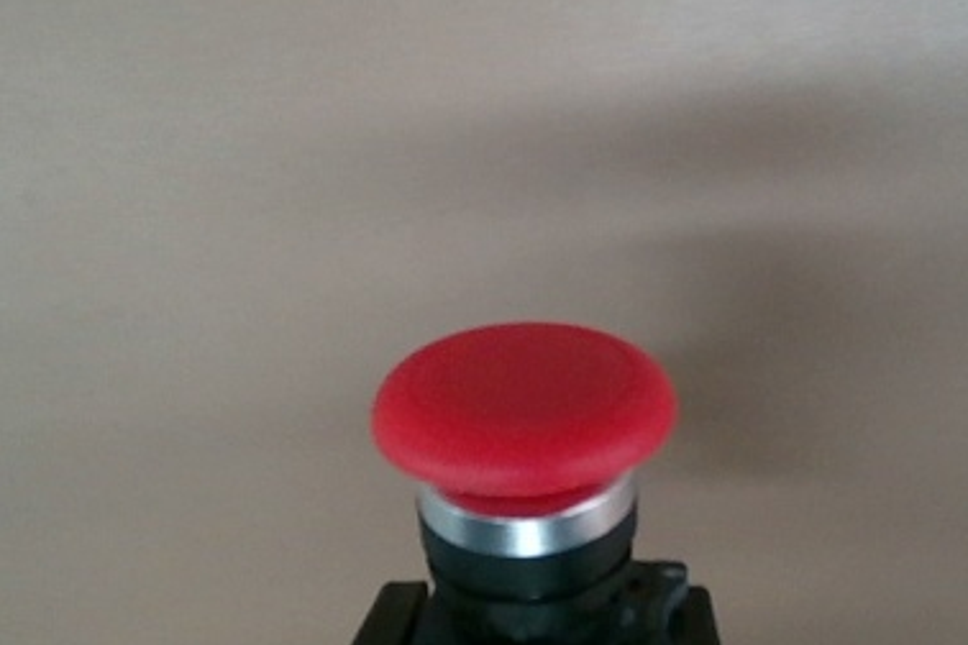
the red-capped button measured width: 38 mm.
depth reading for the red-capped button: 123 mm.
